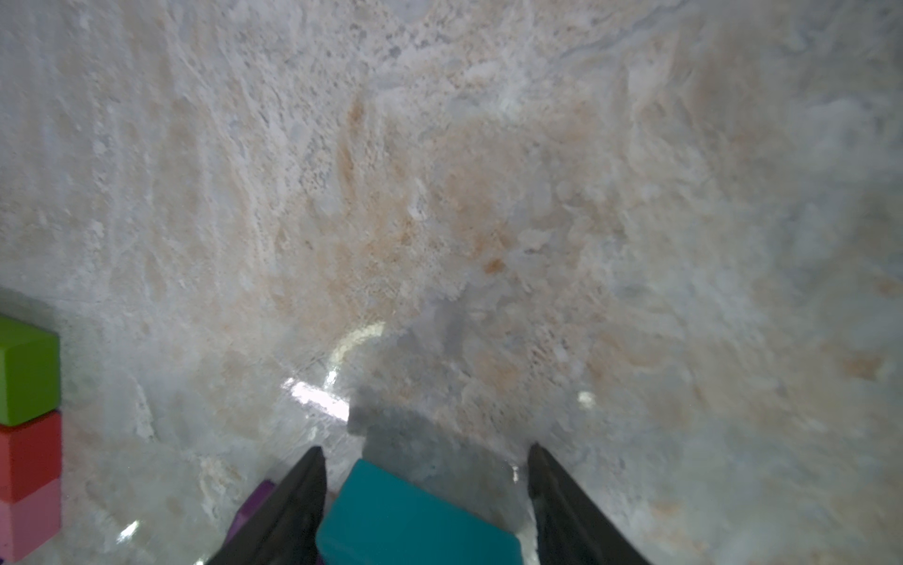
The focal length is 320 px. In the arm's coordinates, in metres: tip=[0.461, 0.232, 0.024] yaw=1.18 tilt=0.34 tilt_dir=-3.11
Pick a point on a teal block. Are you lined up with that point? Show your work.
Teal block: pixel (387, 524)
Spot straight below the gripper: (437, 445)
Gap right in the picture ≈ -0.012 m
Gap up in the picture ≈ -0.013 m
Picture right, in the arm's axes = (cos(yaw), sin(yaw)) = (cos(1.18), sin(1.18)) = (0.381, 0.925)
Picture up, in the arm's axes = (-sin(yaw), cos(yaw)) = (-0.925, 0.381)
Move = gap right × picture right + gap up × picture up = -0.012 × (0.381, 0.925) + (-0.013) × (-0.925, 0.381) = (0.007, -0.016) m
New position = tip + move = (0.461, 0.232) + (0.007, -0.016) = (0.468, 0.216) m
Length of the move = √(0.007² + (-0.016)²) = 0.017 m
Lined up (within 0.02 m)? 0.017 < 0.02, so yes
